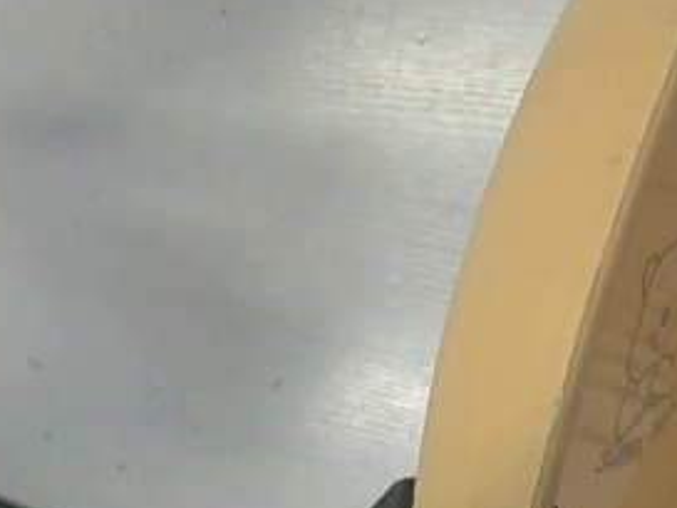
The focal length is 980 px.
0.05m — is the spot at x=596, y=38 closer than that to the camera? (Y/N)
N
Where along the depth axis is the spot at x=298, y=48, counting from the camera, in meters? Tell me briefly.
The distance from the camera to the spot at x=298, y=48 is 0.476m.
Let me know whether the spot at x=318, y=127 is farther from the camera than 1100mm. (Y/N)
N
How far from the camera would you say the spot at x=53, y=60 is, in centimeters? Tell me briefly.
The distance between the lens and the spot at x=53, y=60 is 56.1cm.
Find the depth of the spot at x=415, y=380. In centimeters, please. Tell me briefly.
The camera is separated from the spot at x=415, y=380 by 44.3cm.
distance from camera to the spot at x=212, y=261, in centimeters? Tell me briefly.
From the viewpoint of this photo, the spot at x=212, y=261 is 50.6cm away.
